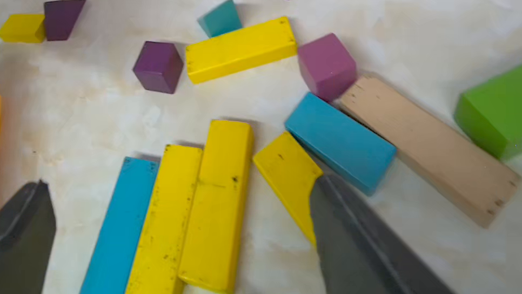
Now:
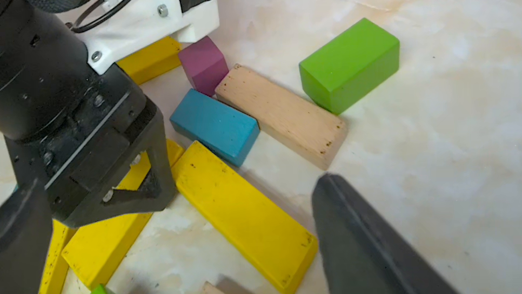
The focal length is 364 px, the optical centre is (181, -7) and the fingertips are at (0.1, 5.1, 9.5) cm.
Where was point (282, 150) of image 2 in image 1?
[426, 190]
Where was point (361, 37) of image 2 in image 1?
out of view
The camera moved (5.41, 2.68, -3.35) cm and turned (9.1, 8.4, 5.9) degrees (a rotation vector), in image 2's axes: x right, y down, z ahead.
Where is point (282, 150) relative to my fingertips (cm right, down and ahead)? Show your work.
In image 1: (426, 190)
Lens distortion: small
Without the rotation = (426, 190) rotated by (-9.1, -8.4, -5.9) degrees = (395, 225)
Disparity in x = 395 − 282 = 113 px
Pixels from centre = 395 − 181 = 214 px
Depth = (focal length × move right − pixels from centre × move ahead) ÷ disparity = (364 × 5.41 − 214 × (-3.35)) ÷ 113 = (1969.24 − (-716.9)) ÷ 113 = 2686.14 ÷ 113 = 23.8 cm
Right of the camera ≈ 6.6 cm
Down from the camera ≈ 9.6 cm
From the fingertips = (right, down, depth) − fingertips = (6.6, 9.6, 23.8) − (0.1, 5.1, 9.5) = (6.5, 4.5, 14.3) cm
Is that point where the fingertips would close? no
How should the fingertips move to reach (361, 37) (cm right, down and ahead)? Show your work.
In image 1: out of view, so can't triangulate
Depth by eye ≈ 25.5 cm
Right of the camera ≈ 12.7 cm
Down from the camera ≈ 2.8 cm
From the fingertips = (right, down, depth) − fingertips = (12.7, 2.8, 25.5) − (0.1, 5.1, 9.5) = (12.6, -2.3, 16.0) cm
Is that point where the fingertips would close? no
